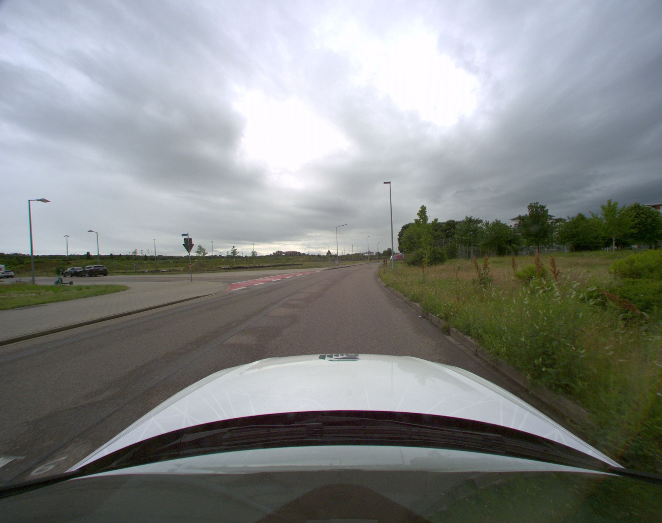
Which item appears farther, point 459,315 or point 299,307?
point 299,307

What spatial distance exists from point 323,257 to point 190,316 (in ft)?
154

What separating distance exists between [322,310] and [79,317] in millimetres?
6215

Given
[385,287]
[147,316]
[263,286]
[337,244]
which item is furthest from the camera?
[337,244]

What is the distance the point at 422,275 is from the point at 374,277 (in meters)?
7.36

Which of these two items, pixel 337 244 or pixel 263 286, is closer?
pixel 263 286

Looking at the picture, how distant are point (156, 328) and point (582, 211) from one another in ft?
277

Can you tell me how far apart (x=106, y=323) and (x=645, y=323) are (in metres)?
10.0

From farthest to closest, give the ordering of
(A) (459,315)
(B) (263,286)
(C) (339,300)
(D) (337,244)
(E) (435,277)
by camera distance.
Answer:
(D) (337,244), (B) (263,286), (E) (435,277), (C) (339,300), (A) (459,315)

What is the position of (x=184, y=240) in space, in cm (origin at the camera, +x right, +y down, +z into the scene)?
(-1181, -152, 1937)

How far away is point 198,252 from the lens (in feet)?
203

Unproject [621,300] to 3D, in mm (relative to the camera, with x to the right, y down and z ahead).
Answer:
(4260, 593, 3696)

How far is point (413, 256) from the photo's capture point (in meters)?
22.4

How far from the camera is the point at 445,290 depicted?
7355 millimetres

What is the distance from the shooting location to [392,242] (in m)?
22.0

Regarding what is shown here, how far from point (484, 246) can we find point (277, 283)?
183 feet

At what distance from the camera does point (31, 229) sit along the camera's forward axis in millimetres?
20938

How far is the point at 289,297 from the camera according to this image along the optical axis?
9.40 meters

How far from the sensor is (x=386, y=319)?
5842 millimetres

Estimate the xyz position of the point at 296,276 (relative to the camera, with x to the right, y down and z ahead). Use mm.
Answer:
(-3253, 1371, 20420)

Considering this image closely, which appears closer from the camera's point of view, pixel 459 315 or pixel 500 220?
pixel 459 315

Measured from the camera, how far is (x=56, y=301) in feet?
29.2

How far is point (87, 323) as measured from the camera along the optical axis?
5.90m
